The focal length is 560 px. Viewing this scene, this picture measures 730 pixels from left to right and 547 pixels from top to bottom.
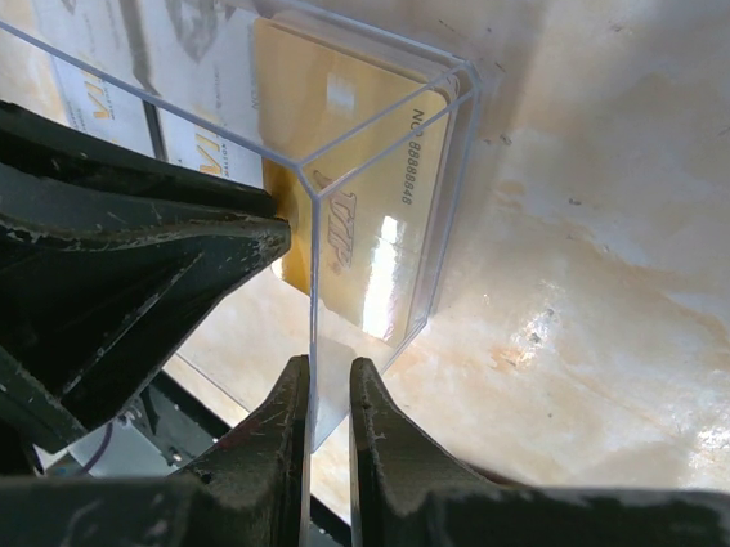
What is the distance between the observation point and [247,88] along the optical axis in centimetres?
16.3

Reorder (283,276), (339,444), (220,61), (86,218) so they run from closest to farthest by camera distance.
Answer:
(86,218) → (220,61) → (283,276) → (339,444)

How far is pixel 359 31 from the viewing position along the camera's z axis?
14.4 cm

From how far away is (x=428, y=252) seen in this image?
16.1cm

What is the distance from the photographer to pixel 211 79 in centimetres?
17.3

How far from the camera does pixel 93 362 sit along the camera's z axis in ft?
0.415

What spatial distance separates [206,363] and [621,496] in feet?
1.082

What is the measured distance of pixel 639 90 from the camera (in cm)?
11.3

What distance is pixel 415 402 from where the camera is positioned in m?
0.221

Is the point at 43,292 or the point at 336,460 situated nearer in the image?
the point at 43,292

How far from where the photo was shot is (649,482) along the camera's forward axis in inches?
6.57

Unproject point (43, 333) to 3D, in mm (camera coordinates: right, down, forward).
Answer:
(-72, 13, 121)

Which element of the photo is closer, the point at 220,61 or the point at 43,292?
the point at 43,292

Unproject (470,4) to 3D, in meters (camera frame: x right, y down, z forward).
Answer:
(0.023, -0.059, 0.124)

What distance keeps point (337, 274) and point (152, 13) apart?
104 mm

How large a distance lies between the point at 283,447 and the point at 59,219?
5.7 cm

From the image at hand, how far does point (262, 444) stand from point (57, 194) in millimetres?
60

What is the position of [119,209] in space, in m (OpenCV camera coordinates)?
(-0.051, -0.013, 0.115)

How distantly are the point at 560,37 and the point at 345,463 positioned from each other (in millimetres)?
237

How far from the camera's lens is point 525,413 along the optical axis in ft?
0.607

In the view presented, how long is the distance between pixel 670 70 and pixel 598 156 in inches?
0.88

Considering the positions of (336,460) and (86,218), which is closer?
(86,218)

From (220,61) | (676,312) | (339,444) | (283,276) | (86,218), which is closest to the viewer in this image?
(86,218)
